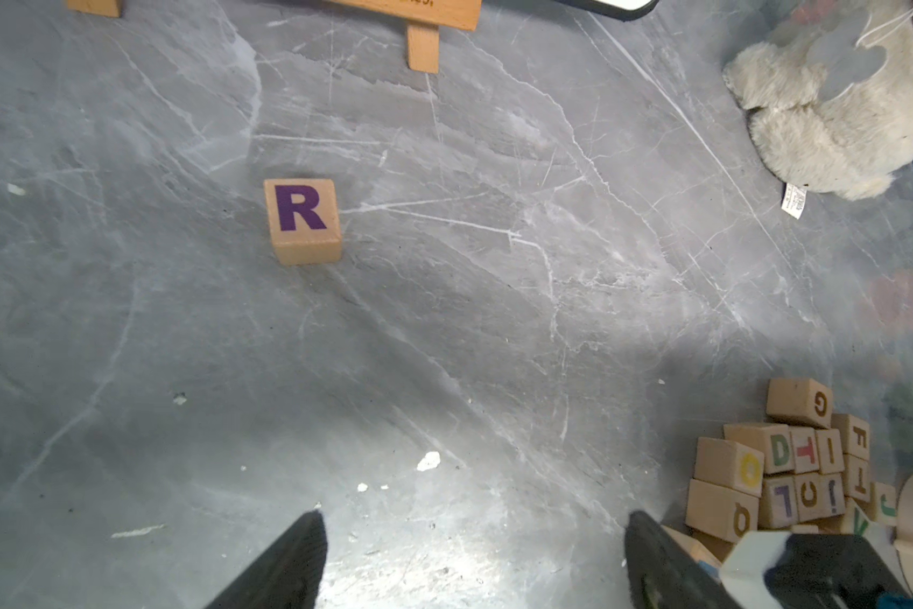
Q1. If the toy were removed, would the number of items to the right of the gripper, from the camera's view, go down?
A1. No

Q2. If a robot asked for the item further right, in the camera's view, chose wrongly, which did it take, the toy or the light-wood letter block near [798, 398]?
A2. The toy

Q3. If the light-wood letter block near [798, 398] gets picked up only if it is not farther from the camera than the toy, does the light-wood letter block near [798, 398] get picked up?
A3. No

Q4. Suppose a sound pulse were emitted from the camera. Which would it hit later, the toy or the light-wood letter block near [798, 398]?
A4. The light-wood letter block

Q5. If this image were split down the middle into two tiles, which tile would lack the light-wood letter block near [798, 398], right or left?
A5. Left

